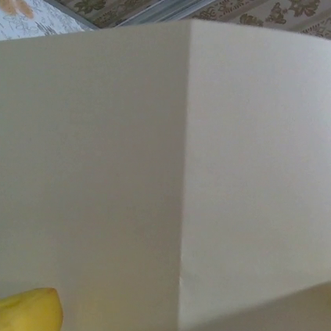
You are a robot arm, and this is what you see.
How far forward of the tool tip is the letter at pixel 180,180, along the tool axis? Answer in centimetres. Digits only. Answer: 1.7
